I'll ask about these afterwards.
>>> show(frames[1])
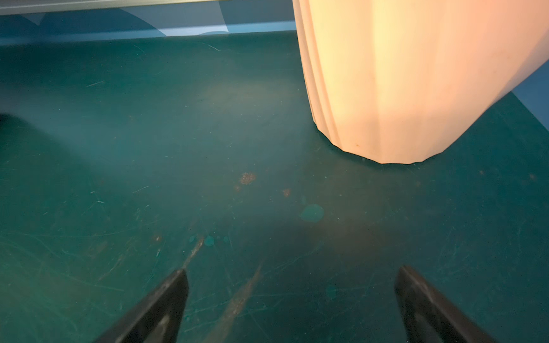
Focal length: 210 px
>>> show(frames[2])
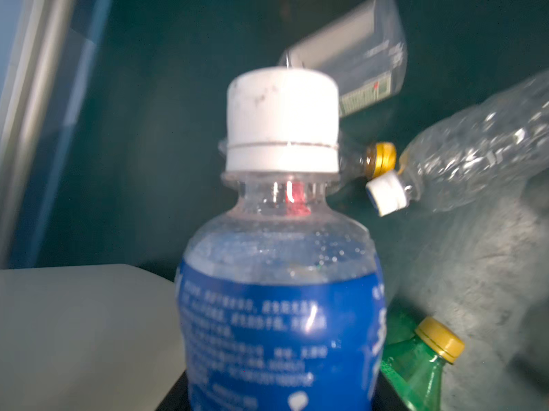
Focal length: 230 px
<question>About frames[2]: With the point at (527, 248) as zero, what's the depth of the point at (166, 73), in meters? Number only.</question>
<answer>0.137</answer>
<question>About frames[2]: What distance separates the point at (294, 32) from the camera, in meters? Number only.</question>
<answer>0.274</answer>
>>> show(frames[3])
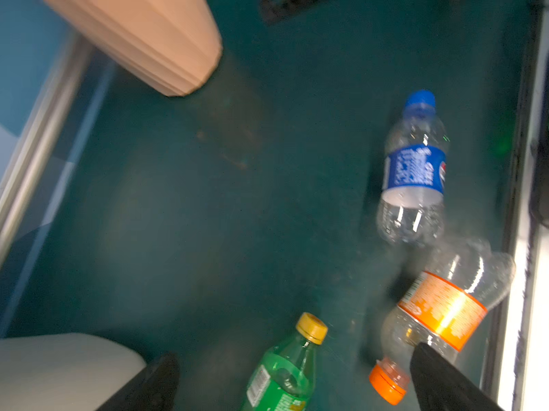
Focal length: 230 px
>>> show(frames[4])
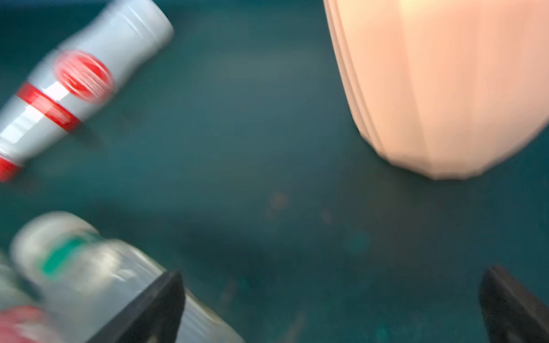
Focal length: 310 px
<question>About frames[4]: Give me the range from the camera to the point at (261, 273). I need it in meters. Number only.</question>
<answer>0.240</answer>
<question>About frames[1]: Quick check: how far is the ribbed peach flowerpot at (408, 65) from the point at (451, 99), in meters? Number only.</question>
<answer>0.038</answer>
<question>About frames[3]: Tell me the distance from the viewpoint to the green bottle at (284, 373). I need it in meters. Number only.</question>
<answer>0.210</answer>
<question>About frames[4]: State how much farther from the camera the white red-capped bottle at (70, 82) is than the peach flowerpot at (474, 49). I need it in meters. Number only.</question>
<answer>0.206</answer>
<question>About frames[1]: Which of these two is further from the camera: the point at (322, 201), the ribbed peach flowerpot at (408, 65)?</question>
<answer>point at (322, 201)</answer>
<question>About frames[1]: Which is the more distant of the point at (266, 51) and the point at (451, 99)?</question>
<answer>point at (266, 51)</answer>
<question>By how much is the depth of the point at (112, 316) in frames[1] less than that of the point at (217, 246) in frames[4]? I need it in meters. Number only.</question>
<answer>0.099</answer>
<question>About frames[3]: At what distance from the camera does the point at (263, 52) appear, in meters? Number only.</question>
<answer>0.420</answer>
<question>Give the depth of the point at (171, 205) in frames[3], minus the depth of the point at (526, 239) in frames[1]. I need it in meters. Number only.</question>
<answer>0.242</answer>
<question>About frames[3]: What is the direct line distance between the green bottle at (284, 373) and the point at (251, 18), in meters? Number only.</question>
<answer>0.530</answer>
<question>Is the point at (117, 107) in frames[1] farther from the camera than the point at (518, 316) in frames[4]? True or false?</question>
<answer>True</answer>
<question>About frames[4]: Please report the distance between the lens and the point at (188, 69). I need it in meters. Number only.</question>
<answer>0.357</answer>
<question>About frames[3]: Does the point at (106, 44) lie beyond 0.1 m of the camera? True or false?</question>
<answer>True</answer>
